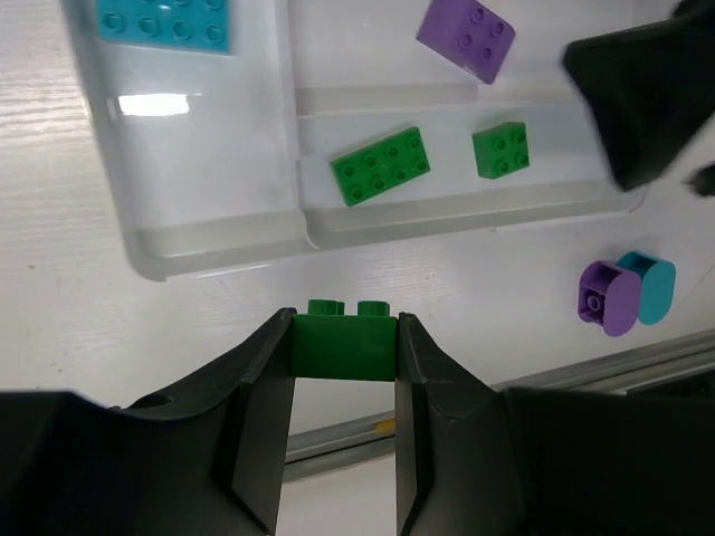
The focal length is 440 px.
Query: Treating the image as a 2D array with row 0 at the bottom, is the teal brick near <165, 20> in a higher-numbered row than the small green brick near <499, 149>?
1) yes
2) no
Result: 1)
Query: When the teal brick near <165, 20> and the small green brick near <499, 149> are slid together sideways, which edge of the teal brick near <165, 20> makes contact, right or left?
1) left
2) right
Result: 2)
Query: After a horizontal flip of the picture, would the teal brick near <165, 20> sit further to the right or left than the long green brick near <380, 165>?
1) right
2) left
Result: 1)
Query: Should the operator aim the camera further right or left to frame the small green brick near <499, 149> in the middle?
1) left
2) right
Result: 2)
